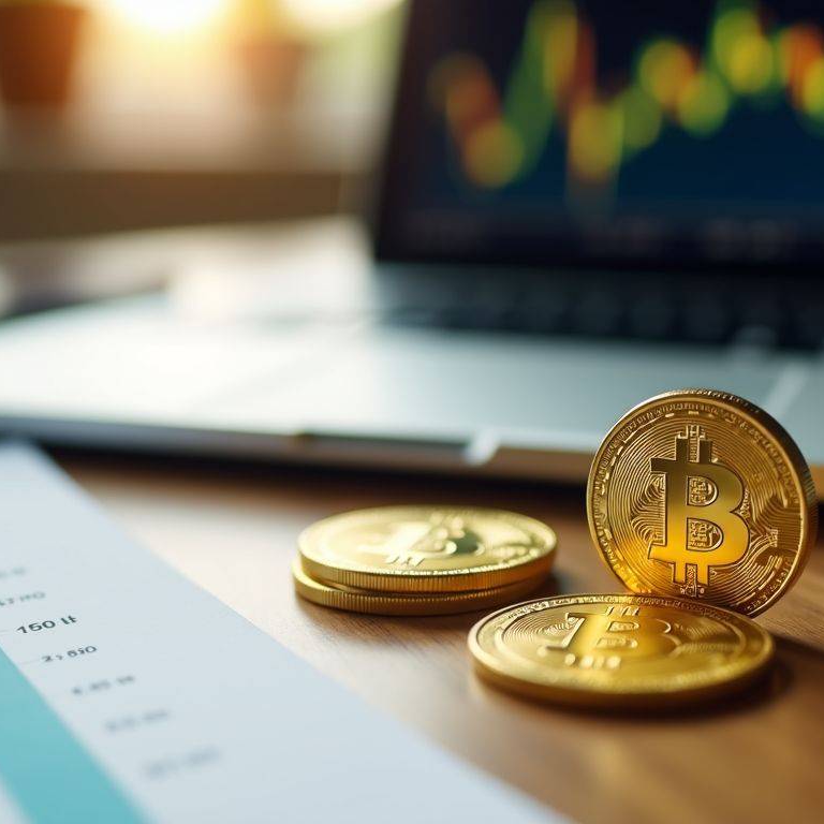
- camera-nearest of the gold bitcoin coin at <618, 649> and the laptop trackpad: gold bitcoin coin
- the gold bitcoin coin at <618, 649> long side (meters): 0.040
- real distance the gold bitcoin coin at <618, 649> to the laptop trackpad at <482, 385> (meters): 0.110
